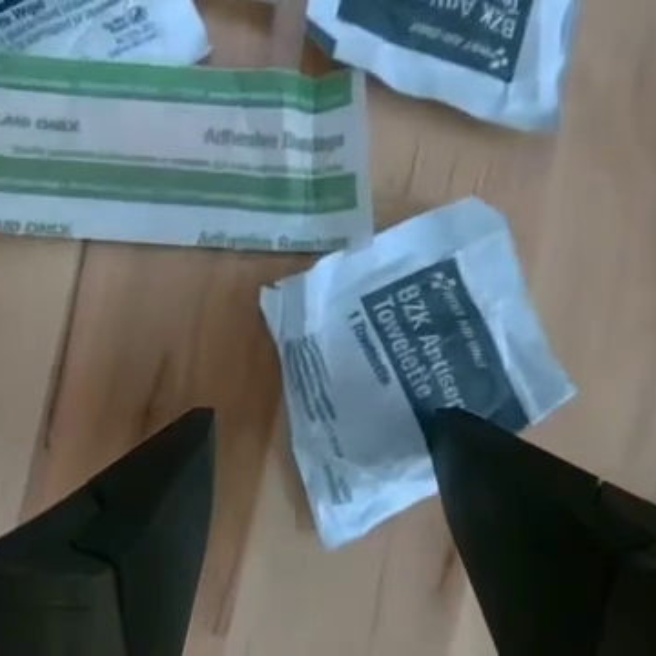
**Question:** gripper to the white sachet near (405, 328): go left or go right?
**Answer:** It's right for the white sachet near (405, 328).

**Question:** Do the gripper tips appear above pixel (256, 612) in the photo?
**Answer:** Yes.

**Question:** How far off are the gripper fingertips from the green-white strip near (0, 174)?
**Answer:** About 78 millimetres straight-line.

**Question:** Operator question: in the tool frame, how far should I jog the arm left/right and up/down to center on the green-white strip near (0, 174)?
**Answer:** It's 62 millimetres to the left and 44 millimetres up.

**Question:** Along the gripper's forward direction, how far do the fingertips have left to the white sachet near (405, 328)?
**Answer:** Roughly 11 millimetres.

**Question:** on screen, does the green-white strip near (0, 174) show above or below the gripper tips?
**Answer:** The green-white strip near (0, 174) appears above the gripper tips in the photo.

